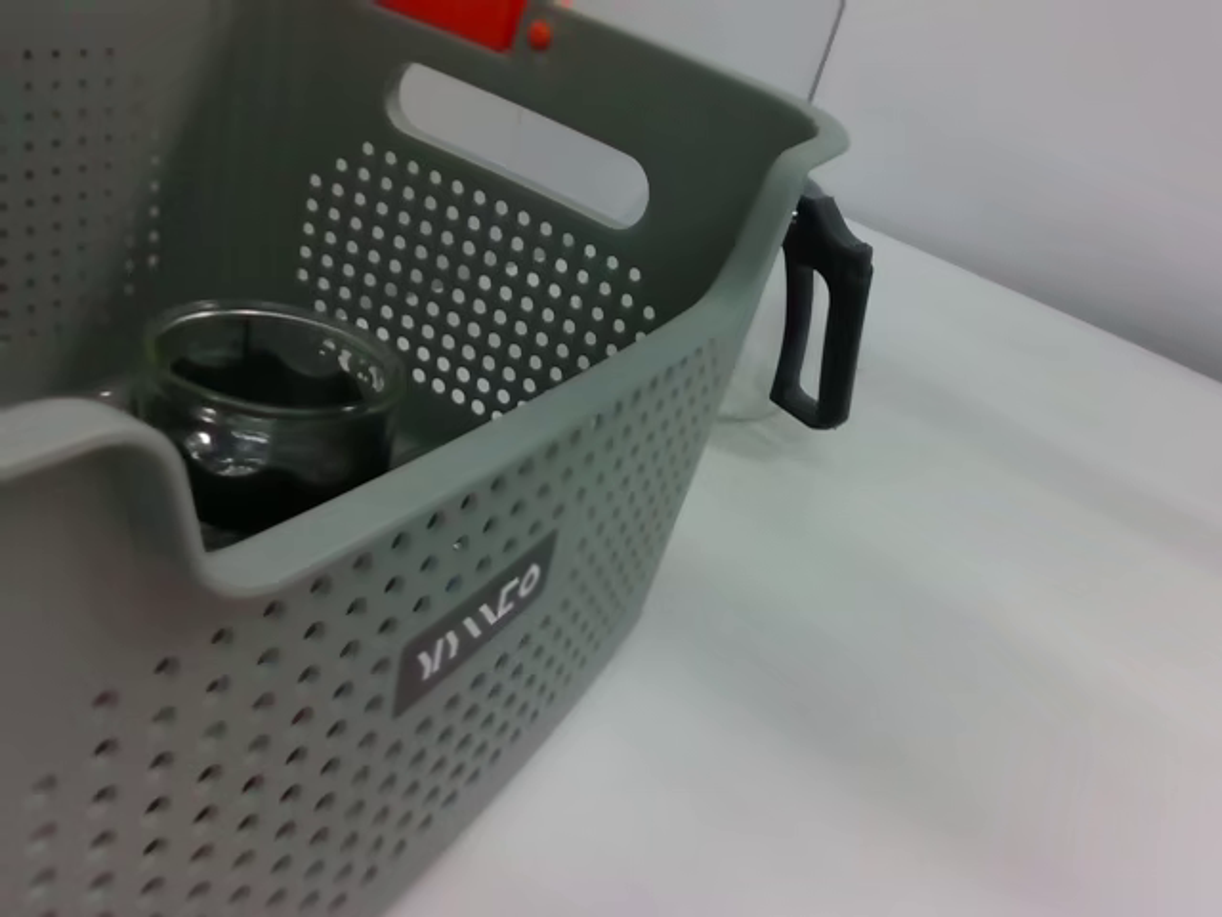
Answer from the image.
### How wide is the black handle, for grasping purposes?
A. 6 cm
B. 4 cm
B

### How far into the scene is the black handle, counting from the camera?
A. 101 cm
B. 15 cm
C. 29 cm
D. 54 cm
D

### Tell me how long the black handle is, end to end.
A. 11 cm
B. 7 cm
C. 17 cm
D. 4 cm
A

